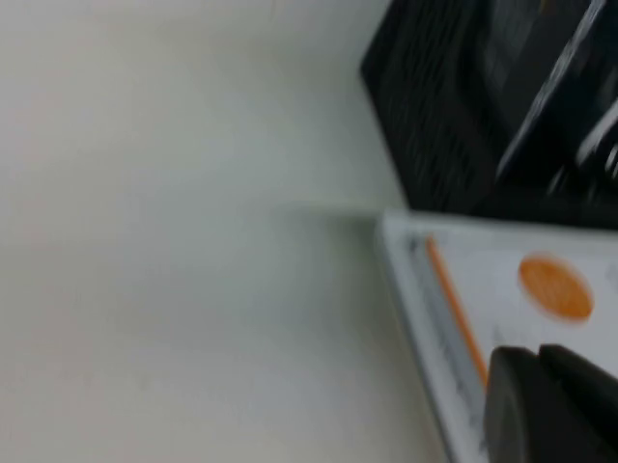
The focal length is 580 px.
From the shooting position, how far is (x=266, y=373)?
1.140ft

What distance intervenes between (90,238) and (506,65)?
299 millimetres

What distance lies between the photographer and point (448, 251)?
1.248ft

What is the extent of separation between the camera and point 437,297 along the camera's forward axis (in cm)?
34.7

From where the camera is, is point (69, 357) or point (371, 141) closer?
point (69, 357)

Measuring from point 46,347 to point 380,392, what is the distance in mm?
196

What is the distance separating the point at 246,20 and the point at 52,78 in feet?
0.571

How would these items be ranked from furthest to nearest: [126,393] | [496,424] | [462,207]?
1. [462,207]
2. [126,393]
3. [496,424]

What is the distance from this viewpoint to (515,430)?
0.092 metres

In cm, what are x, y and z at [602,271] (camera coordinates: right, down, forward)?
(21.2, 2.3, 42.1)

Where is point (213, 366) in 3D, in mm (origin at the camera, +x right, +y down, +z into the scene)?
(-53, 74, 339)

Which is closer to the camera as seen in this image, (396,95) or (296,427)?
(296,427)

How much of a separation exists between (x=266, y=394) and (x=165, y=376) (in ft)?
0.192

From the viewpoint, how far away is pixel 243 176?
448 mm

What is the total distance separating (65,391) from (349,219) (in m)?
0.241

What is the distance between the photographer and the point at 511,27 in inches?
15.80

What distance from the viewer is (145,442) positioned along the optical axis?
299mm

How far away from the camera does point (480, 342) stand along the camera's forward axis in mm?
336

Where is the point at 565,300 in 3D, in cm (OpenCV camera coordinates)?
(17.1, 4.0, 38.7)

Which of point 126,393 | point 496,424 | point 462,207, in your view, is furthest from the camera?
point 462,207

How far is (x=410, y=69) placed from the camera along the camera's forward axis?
0.511 metres

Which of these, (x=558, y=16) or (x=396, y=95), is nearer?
(x=558, y=16)

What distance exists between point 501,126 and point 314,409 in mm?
226
